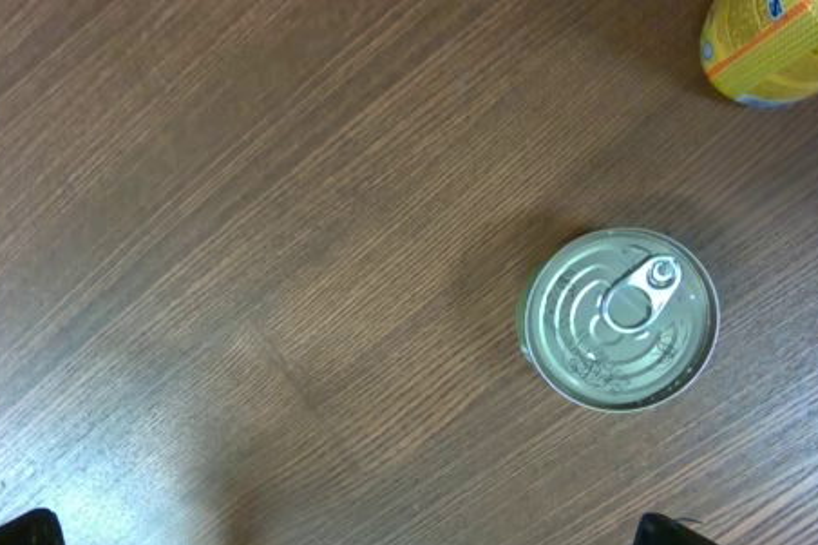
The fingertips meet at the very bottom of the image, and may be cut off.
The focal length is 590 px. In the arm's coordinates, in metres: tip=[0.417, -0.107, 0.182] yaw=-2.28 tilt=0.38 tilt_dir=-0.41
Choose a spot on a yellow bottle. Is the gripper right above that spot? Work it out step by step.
Yellow bottle: at (806, 44)
Spot straight below the gripper: (394, 369)
Error right in the picture ~ 0.137 m
Error up in the picture ~ 0.121 m
Picture right, in the arm's axes = (cos(yaw), sin(yaw)) = (cos(-2.28), sin(-2.28)) = (-0.651, -0.759)
Picture up, in the arm's axes = (-sin(yaw), cos(yaw)) = (0.759, -0.651)
Move = error right * picture right + error up * picture up = 0.137 * (-0.651, -0.759) + 0.121 * (0.759, -0.651) = (0.003, -0.183) m
Target = tip + move = (0.417, -0.107) + (0.003, -0.183) = (0.420, -0.290) m
Length of the move = sqrt(0.003**2 + (-0.183)**2) = 0.183 m
Lined up (within 0.02 m)? 0.183 >= 0.02, so no
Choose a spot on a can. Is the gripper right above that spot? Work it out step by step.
Can: at (621, 317)
Spot straight below the gripper: (394, 369)
Error right in the picture ~ 0.094 m
Error up in the picture ~ 0.028 m
Picture right, in the arm's axes = (cos(yaw), sin(yaw)) = (cos(-2.28), sin(-2.28)) = (-0.651, -0.759)
Picture up, in the arm's axes = (-sin(yaw), cos(yaw)) = (0.759, -0.651)
Move = error right * picture right + error up * picture up = 0.094 * (-0.651, -0.759) + 0.028 * (0.759, -0.651) = (-0.040, -0.090) m
Target = tip + move = (0.417, -0.107) + (-0.040, -0.090) = (0.377, -0.197) m
Length of the move = sqrt((-0.040)**2 + (-0.090)**2) = 0.098 m
Lined up (within 0.02 m)? 0.098 >= 0.02, so no
